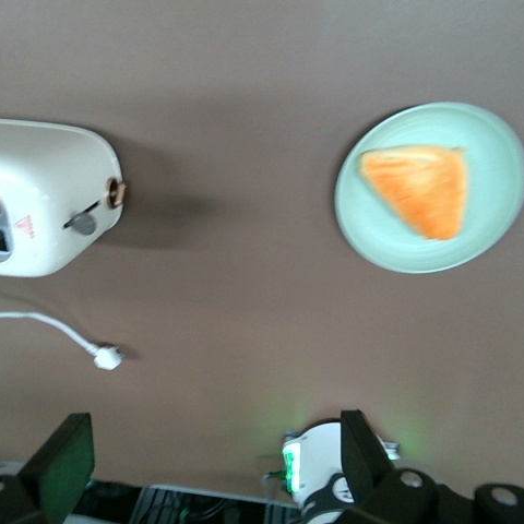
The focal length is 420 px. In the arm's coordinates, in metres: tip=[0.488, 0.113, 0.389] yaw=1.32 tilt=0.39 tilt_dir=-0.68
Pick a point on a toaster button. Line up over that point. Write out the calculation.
Toaster button: pixel (85, 222)
Where the gripper would land: (294, 156)
Error right in the image ≈ -0.196 m
Error up in the image ≈ -0.036 m
Image right, in the arm's axes = (cos(yaw), sin(yaw)) = (cos(1.32), sin(1.32)) = (0.248, 0.969)
Image up, in the arm's axes = (-sin(yaw), cos(yaw)) = (-0.969, 0.248)
Move = error right · image right + error up · image up = -0.196 · (0.248, 0.969) + (-0.036) · (-0.969, 0.248) = (-0.014, -0.199) m
New position = tip + move = (0.488, 0.113) + (-0.014, -0.199) = (0.474, -0.086) m
Length of the move = √((-0.014)² + (-0.199)²) = 0.199 m
Lined up before the move (within 0.02 m)? 0.199 ≥ 0.02, so no
